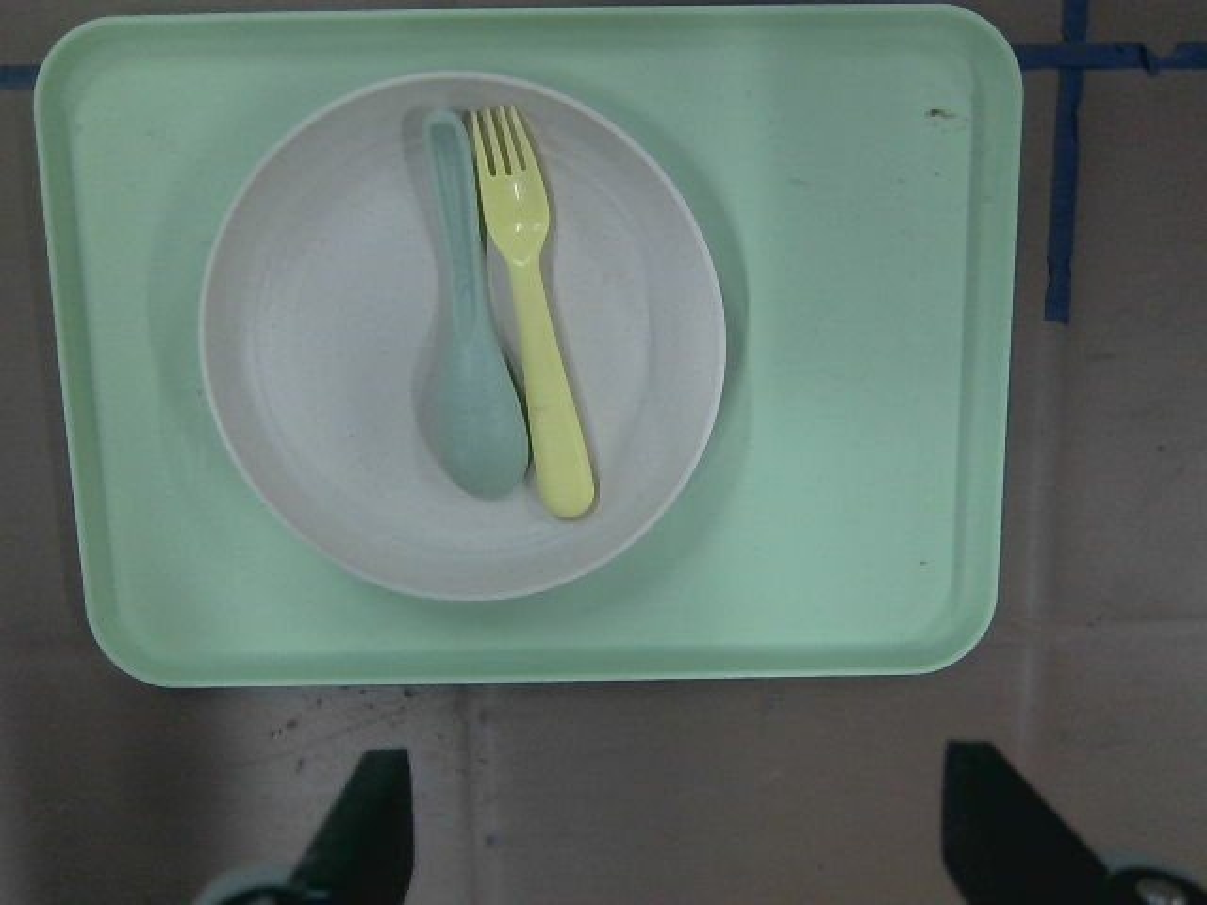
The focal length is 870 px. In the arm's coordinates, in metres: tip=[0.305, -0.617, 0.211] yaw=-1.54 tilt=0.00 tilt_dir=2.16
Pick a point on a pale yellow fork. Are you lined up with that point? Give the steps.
Pale yellow fork: pixel (510, 180)
Going straight down, the gripper lands at: (638, 543)
Error right in the picture: about -0.049 m
Error up in the picture: about 0.147 m
Picture right, in the arm's axes = (cos(yaw), sin(yaw)) = (cos(-1.54), sin(-1.54)) = (0.031, -1.000)
Picture up, in the arm's axes = (-sin(yaw), cos(yaw)) = (1.000, 0.031)
Move = error right * picture right + error up * picture up = -0.049 * (0.031, -1.000) + 0.147 * (1.000, 0.031) = (0.145, 0.054) m
Goal = tip + move = (0.305, -0.617) + (0.145, 0.054) = (0.450, -0.563) m
Distance to move = sqrt(0.145^2 + 0.054^2) = 0.155 m
Lined up (within 0.02 m)? 0.155 >= 0.02, so no
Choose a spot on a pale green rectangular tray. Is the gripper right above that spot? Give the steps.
Pale green rectangular tray: pixel (836, 142)
Going straight down, the gripper lands at: (638, 543)
Error right in the picture: about 0.081 m
Error up in the picture: about 0.163 m
Picture right, in the arm's axes = (cos(yaw), sin(yaw)) = (cos(-1.54), sin(-1.54)) = (0.031, -1.000)
Picture up, in the arm's axes = (-sin(yaw), cos(yaw)) = (1.000, 0.031)
Move = error right * picture right + error up * picture up = 0.081 * (0.031, -1.000) + 0.163 * (1.000, 0.031) = (0.166, -0.076) m
Goal = tip + move = (0.305, -0.617) + (0.166, -0.076) = (0.471, -0.693) m
Distance to move = sqrt(0.166^2 + (-0.076)^2) = 0.183 m
Lined up (within 0.02 m)? 0.183 >= 0.02, so no
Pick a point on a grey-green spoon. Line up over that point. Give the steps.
Grey-green spoon: pixel (479, 419)
Going straight down, the gripper lands at: (638, 543)
Error right in the picture: about -0.064 m
Error up in the picture: about 0.054 m
Picture right, in the arm's axes = (cos(yaw), sin(yaw)) = (cos(-1.54), sin(-1.54)) = (0.031, -1.000)
Picture up, in the arm's axes = (-sin(yaw), cos(yaw)) = (1.000, 0.031)
Move = error right * picture right + error up * picture up = -0.064 * (0.031, -1.000) + 0.054 * (1.000, 0.031) = (0.052, 0.066) m
Goal = tip + move = (0.305, -0.617) + (0.052, 0.066) = (0.357, -0.551) m
Distance to move = sqrt(0.052^2 + 0.066^2) = 0.084 m
Lined up to begin with (within 0.02 m)? 0.084 >= 0.02, so no
